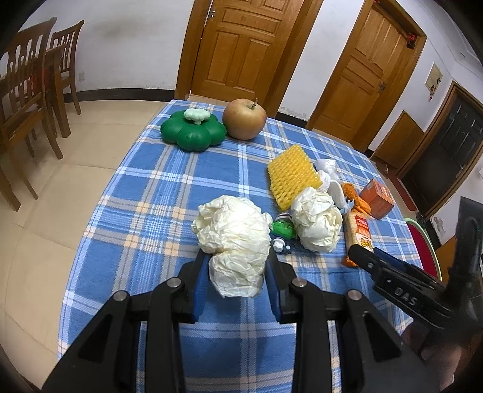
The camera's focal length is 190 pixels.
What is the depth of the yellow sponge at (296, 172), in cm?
22.9
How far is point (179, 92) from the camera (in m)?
1.45
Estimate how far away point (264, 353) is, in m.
0.11
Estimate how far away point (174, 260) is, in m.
0.14
